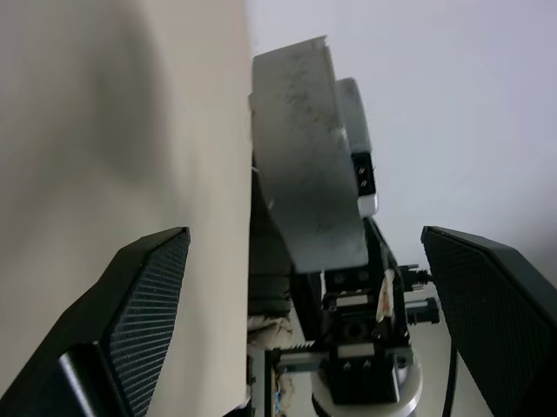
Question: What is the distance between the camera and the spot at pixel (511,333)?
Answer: Maybe 2.5 in.

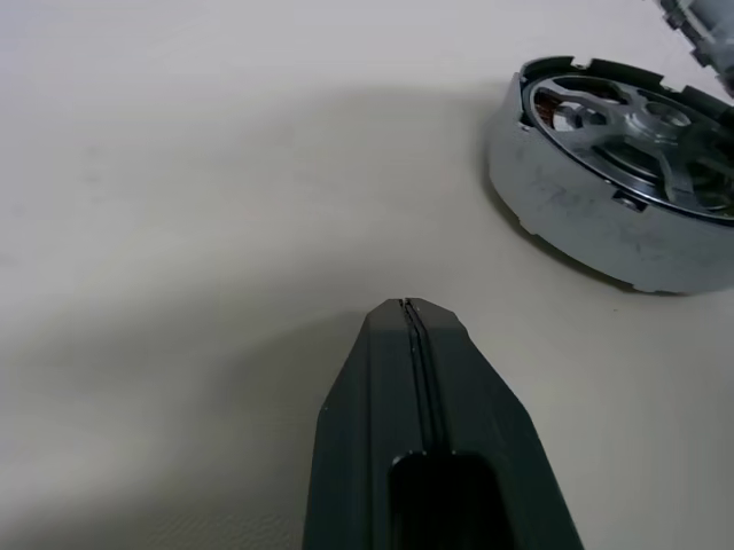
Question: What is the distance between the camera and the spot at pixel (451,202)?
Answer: Maybe 5.5 in.

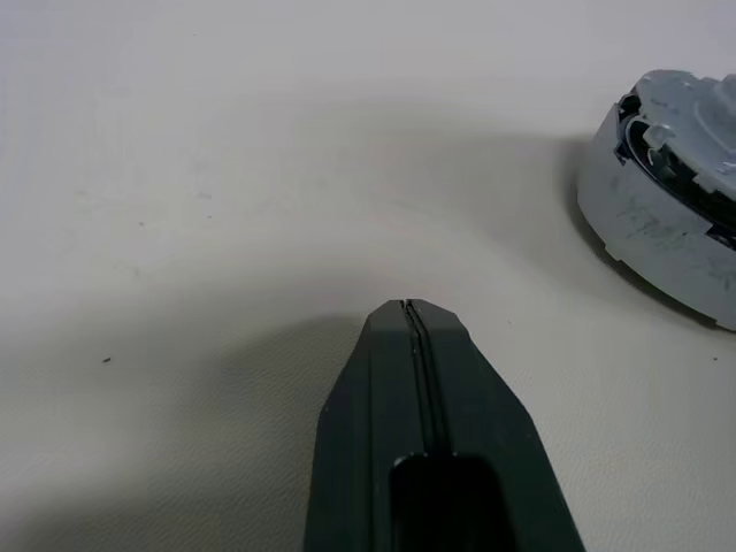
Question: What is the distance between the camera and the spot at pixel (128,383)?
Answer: Maybe 3.7 in.

